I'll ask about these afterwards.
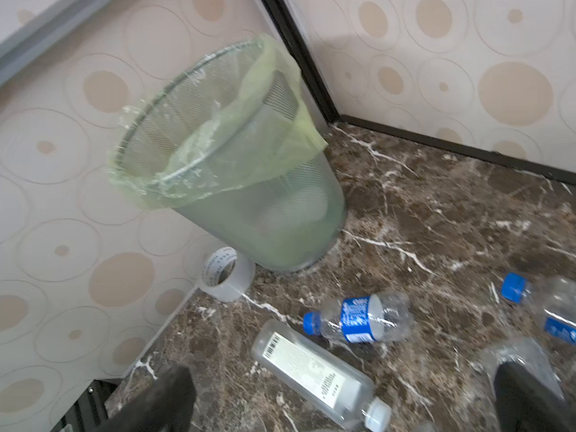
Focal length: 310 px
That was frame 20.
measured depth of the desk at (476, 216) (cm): 43.8
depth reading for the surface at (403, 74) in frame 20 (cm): 52.6
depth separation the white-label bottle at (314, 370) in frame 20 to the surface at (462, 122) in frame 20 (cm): 10.7
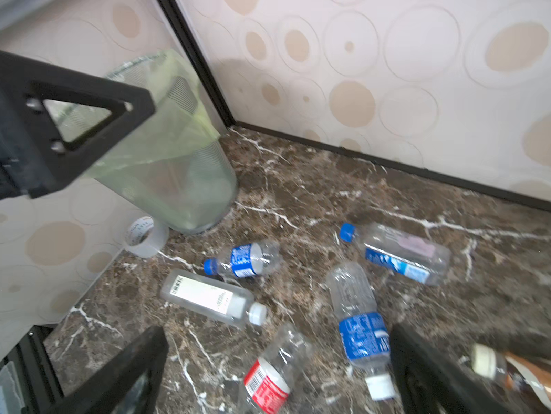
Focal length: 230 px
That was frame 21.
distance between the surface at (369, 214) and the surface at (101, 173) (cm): 46.9
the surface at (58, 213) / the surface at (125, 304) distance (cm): 24.9
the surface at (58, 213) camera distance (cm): 53.1
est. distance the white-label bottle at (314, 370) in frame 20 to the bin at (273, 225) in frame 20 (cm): 19.3
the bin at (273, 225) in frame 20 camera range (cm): 47.6
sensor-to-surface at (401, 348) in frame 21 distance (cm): 8.4
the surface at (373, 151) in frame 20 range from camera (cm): 62.4
